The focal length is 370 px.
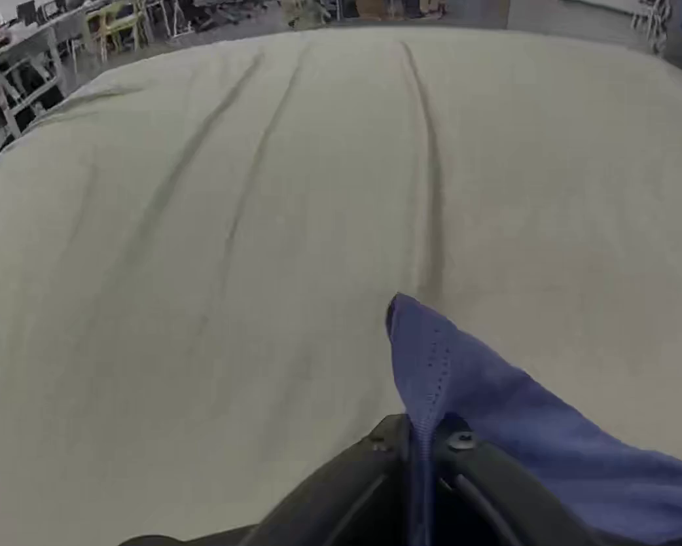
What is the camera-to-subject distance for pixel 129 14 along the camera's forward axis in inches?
142.22

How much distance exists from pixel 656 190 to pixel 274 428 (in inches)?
19.59

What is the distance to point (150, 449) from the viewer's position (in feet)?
0.756

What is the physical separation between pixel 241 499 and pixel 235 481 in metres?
0.013

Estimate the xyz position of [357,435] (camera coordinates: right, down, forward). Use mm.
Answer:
(8, 104, 226)

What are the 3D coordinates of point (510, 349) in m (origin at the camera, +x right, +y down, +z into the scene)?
(0.122, 0.058, 0.249)

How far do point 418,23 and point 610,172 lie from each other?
3552 millimetres

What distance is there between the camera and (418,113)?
49.8cm

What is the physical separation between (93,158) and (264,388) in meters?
0.546

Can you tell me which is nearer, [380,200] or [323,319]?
[323,319]

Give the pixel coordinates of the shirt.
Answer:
(569, 455)

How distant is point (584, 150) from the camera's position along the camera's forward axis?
0.411m

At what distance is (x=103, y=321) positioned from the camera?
312mm

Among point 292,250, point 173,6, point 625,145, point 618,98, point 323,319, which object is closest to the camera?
point 323,319

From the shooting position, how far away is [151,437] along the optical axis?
0.236 meters

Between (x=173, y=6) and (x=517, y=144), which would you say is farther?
(x=173, y=6)

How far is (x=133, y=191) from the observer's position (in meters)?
0.448

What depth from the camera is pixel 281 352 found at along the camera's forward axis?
27.3 centimetres
